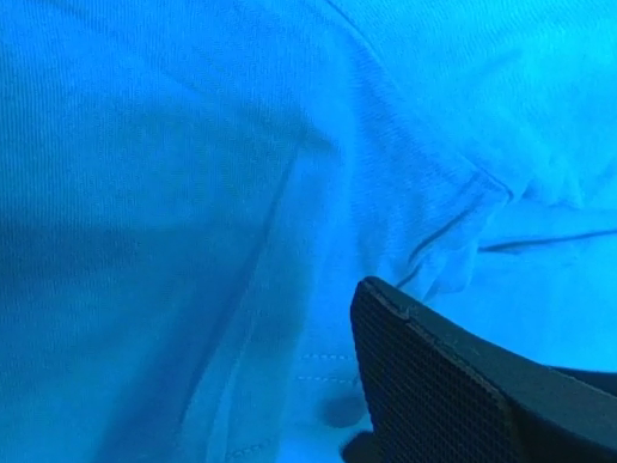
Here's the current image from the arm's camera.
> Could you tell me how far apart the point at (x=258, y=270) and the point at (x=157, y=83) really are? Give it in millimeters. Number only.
55
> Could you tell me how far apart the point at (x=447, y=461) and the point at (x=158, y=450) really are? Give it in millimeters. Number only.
102
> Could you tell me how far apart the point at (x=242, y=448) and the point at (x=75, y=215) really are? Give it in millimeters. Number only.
84
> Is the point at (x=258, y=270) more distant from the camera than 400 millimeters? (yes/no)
No.
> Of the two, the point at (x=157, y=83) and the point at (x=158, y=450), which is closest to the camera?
point at (x=157, y=83)
